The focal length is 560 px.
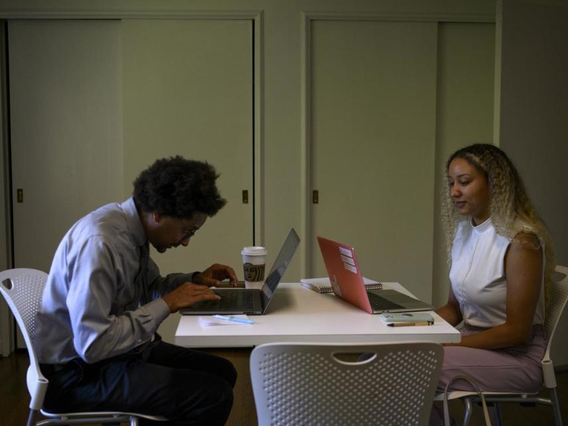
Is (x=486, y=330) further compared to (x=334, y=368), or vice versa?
(x=486, y=330)

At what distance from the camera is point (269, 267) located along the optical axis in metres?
3.50

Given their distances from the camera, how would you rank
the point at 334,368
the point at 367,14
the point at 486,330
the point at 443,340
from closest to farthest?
the point at 334,368, the point at 443,340, the point at 486,330, the point at 367,14

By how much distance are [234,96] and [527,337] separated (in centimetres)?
233

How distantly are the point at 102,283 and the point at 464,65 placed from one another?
2882 millimetres

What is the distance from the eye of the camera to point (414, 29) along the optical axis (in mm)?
3499

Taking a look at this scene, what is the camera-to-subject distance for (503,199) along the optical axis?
1840 mm

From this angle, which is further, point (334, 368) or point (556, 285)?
point (556, 285)

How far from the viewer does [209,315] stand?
1.63 m

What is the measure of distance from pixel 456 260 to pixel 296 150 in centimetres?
170

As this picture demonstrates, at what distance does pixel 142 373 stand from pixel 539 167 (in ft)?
7.67

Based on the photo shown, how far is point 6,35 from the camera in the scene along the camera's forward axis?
3428 mm

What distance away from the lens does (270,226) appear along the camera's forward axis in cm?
357

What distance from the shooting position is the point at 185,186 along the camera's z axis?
5.38ft

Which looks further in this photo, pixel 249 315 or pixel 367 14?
pixel 367 14

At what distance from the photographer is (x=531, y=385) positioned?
5.66 ft

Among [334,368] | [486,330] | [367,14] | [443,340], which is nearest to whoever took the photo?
[334,368]

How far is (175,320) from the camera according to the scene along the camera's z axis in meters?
3.55

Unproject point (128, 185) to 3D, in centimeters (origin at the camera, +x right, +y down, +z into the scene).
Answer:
(-97, -17, 349)

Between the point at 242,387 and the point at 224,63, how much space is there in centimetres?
191

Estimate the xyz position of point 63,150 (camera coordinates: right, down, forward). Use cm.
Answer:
(-137, -39, 349)

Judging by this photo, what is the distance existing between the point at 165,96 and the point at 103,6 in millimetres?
644

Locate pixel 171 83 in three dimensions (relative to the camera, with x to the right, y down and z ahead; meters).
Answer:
(-0.69, -0.80, 3.45)
